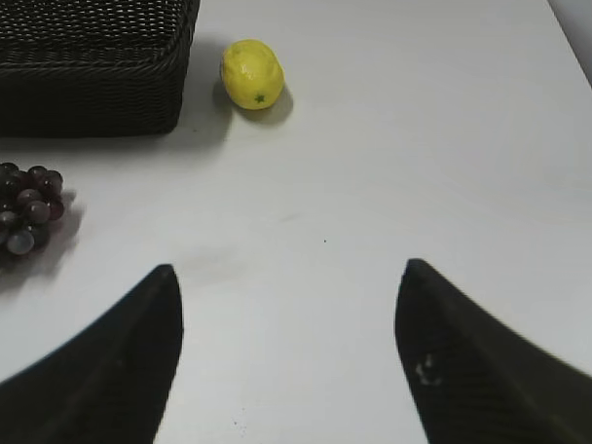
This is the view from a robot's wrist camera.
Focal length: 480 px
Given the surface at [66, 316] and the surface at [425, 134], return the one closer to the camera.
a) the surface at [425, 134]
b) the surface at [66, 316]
b) the surface at [66, 316]
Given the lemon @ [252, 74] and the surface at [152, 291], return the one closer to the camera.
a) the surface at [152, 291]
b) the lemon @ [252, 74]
a) the surface at [152, 291]
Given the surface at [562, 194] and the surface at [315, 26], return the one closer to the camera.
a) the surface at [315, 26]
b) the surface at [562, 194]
b) the surface at [562, 194]
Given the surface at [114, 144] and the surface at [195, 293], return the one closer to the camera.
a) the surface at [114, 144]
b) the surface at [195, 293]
b) the surface at [195, 293]
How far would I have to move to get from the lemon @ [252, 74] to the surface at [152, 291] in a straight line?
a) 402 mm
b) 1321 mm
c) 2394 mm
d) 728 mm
a) 402 mm
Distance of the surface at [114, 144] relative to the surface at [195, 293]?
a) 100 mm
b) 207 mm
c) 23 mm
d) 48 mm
b) 207 mm
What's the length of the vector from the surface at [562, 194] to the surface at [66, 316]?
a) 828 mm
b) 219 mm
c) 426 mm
c) 426 mm
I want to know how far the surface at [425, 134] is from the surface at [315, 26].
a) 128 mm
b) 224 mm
b) 224 mm
